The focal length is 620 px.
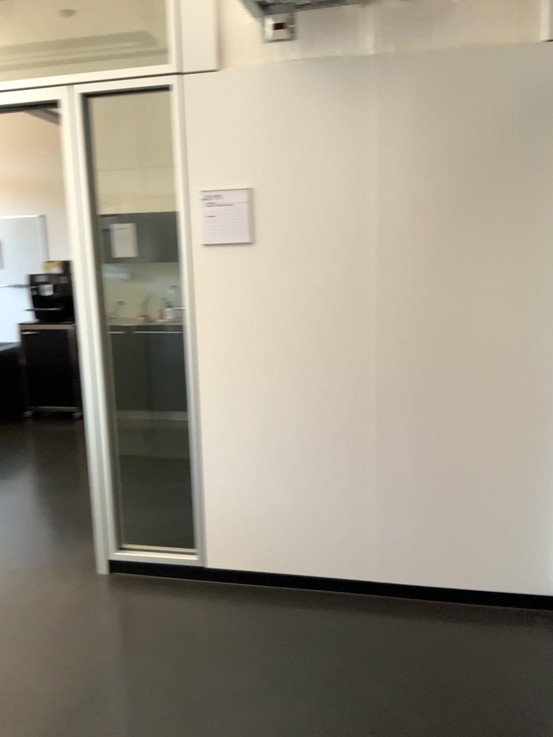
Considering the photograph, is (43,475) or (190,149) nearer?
(190,149)

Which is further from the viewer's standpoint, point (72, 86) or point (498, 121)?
point (72, 86)

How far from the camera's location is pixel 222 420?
8.63 feet

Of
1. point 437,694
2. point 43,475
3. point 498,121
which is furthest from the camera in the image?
point 43,475

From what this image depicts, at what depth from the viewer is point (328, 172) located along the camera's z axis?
2369 millimetres

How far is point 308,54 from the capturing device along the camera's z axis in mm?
2318

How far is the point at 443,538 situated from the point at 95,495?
59.6 inches

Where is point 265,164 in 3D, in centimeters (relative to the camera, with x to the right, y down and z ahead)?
(-5, -79, 241)

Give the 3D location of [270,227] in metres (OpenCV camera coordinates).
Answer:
(-0.03, -0.55, 2.45)

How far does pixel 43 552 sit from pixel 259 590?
3.83 feet

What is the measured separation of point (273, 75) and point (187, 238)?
2.32 feet

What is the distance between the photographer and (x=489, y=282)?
7.60 ft

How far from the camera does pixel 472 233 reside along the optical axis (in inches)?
90.5

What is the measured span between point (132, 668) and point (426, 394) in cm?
148

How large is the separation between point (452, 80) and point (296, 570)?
2.04 meters

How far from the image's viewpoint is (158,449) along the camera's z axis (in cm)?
473

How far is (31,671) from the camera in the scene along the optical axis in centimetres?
220

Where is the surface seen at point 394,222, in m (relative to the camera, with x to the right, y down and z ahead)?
(0.44, -0.55, 2.35)

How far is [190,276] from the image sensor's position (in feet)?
8.30

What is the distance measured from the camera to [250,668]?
2.18 metres

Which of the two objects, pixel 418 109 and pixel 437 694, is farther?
pixel 418 109

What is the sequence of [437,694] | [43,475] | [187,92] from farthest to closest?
[43,475]
[187,92]
[437,694]

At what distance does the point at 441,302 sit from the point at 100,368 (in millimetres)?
1450
